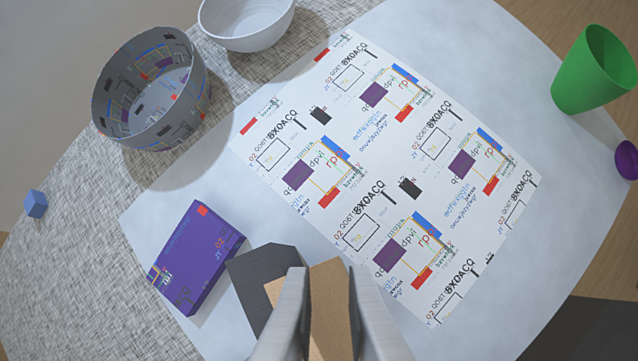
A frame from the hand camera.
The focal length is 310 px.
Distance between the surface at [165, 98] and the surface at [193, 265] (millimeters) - 220 mm
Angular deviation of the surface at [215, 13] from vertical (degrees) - 19°
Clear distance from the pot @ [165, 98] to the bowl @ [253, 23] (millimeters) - 17 mm
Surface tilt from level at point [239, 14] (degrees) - 54°
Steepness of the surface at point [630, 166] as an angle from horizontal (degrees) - 2°
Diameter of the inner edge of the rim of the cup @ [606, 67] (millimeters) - 83 mm
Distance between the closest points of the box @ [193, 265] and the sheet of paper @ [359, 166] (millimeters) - 55 mm
